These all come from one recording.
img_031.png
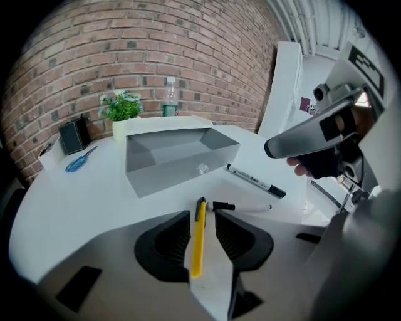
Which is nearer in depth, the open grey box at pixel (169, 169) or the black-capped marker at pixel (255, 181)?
open grey box
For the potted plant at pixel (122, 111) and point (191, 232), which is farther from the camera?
potted plant at pixel (122, 111)
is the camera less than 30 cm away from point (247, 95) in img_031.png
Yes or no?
No
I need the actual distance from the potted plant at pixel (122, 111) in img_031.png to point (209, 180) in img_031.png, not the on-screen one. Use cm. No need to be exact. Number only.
36
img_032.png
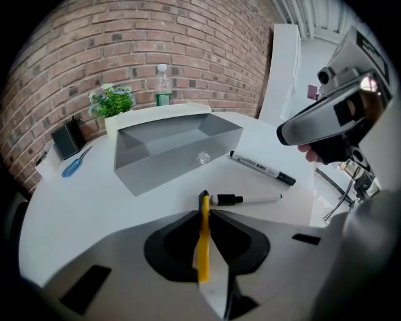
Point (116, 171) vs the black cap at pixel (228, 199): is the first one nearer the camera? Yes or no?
Yes
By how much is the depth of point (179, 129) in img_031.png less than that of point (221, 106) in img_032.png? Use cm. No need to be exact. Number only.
40
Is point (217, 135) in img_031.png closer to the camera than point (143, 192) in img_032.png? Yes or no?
No
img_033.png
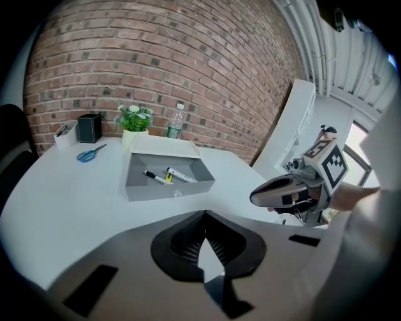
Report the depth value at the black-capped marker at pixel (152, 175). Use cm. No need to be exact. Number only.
27
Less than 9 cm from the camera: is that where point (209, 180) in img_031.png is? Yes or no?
No
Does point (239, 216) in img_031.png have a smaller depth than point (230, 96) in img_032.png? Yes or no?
Yes
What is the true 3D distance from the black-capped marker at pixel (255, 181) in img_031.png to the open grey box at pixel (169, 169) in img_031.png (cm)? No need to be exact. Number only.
18
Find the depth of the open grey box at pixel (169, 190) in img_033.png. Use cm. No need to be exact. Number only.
22
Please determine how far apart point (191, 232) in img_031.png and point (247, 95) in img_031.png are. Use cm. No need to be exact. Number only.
104
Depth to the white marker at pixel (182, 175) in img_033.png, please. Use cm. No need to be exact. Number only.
30
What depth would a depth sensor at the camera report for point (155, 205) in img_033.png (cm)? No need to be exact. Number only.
21
